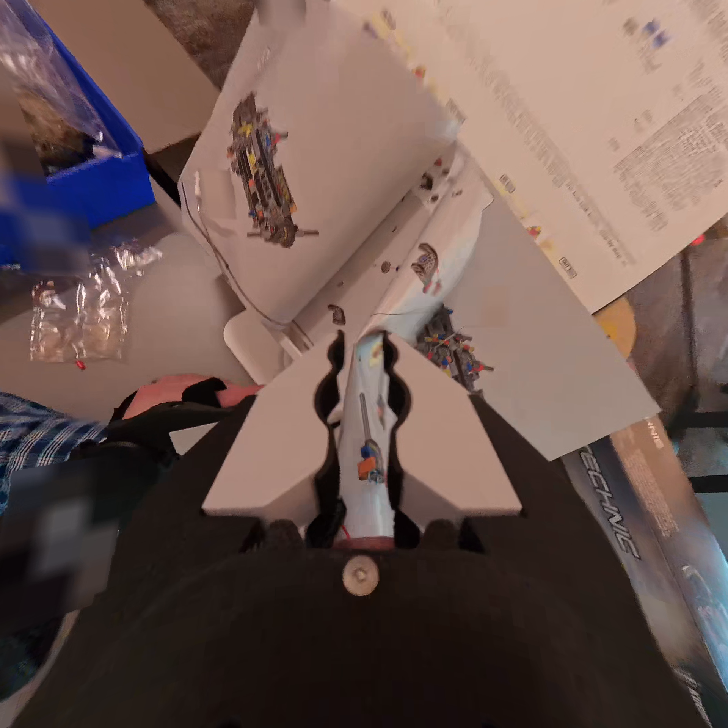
the surface at (x=676, y=662) camera distance: 11.1 inches
the surface at (x=363, y=18) observed depth: 7.8 inches
the surface at (x=200, y=128) observed depth: 18.6 inches
